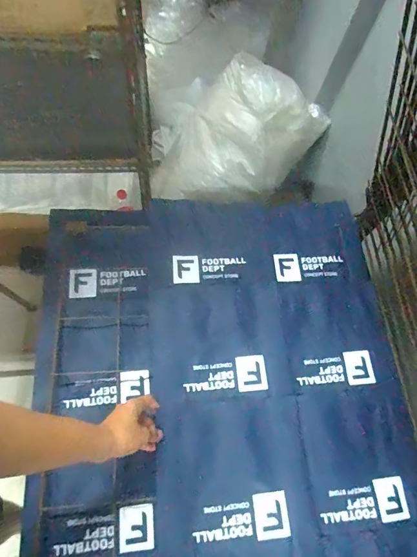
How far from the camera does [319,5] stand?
53.28 inches

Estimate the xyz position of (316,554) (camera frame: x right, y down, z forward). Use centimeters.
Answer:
(16.6, 42.2, 56.1)

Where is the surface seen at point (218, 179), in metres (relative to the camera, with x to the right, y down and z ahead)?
(0.033, -0.326, 1.215)

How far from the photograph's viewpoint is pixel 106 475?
23.56 inches

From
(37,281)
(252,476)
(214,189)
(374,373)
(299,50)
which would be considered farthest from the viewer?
(299,50)

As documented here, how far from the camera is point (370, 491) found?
1.969 feet

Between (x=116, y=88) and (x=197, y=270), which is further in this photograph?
(x=116, y=88)

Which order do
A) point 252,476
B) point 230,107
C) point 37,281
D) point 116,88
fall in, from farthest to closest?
point 37,281
point 230,107
point 116,88
point 252,476

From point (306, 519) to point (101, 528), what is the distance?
0.321 meters

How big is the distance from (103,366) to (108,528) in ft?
0.825

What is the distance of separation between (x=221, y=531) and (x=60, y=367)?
0.380m

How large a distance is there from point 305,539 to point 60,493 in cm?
38.9

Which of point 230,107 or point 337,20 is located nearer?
point 230,107

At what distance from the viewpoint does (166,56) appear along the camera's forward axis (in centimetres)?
144.6

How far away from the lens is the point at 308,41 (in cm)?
149.5

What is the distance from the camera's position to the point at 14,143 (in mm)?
1026

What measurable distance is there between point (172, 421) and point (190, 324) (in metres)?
0.176

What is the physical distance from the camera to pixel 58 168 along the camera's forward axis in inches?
43.13

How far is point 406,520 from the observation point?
58.8cm

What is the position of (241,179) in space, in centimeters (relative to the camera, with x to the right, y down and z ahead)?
(10.6, -31.9, 118.9)

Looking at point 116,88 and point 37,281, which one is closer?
point 116,88

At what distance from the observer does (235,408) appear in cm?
64.6

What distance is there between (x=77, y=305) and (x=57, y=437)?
316mm
